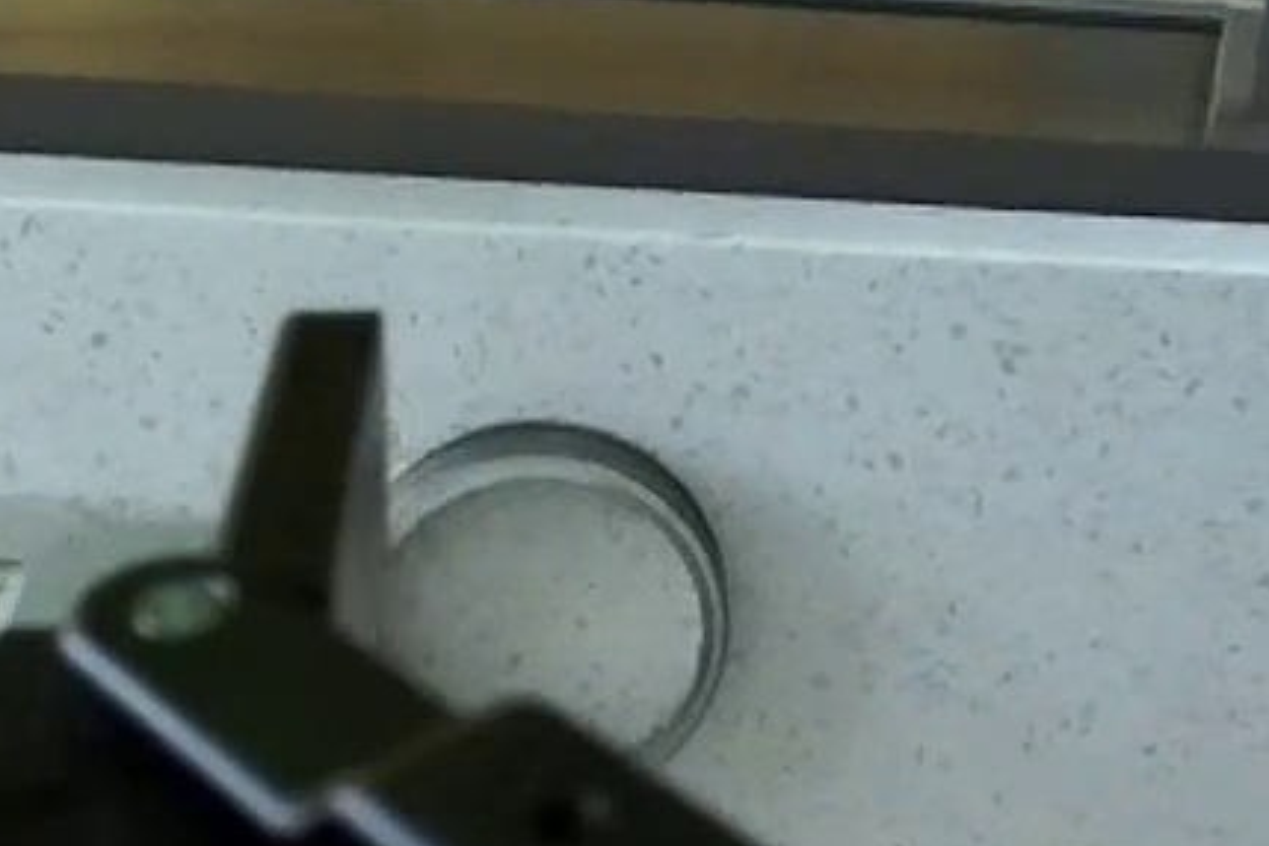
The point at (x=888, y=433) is 0 inches above the counter.
